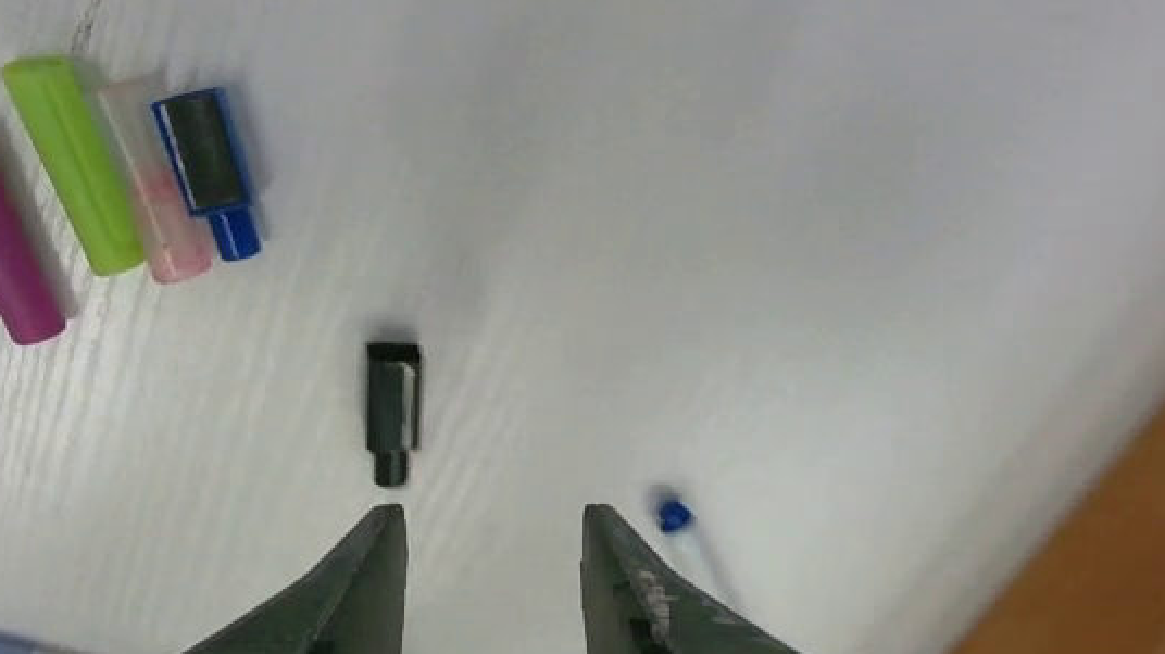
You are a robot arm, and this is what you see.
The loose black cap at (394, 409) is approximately 0.5 inches in width.
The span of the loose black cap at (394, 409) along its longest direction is 1.4 inches.
